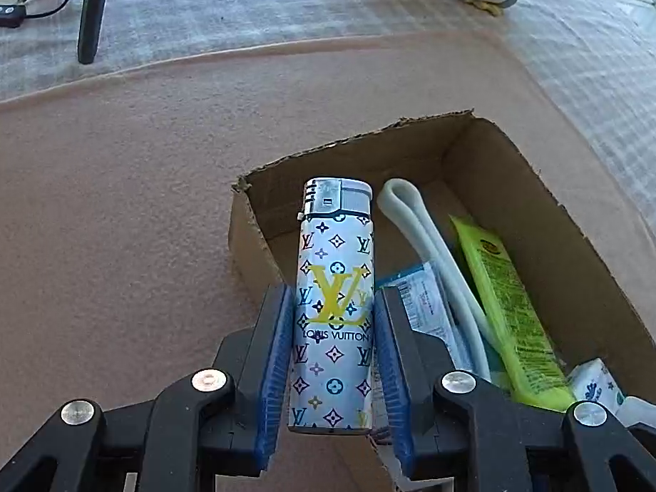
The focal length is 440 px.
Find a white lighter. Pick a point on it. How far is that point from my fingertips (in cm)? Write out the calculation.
Where the fingertips would meet: at (332, 297), depth ~ 13.1 cm
White lighter: at (333, 301), depth ~ 11.6 cm
Ahead = object depth - fingertip depth = 11.6 - 13.1 = -1.5 cm
Right of the fingertips ~ 0.0 cm
Down from the fingertips ~ -0.3 cm
Total distance = sqrt(ahead**2 + right**2 + down**2) = sqrt((-1.5)**2 + 0.0**2 + (-0.3)**2) = 1.5 cm
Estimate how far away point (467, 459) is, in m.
0.062
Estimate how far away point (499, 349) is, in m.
0.198
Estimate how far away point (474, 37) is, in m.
0.465
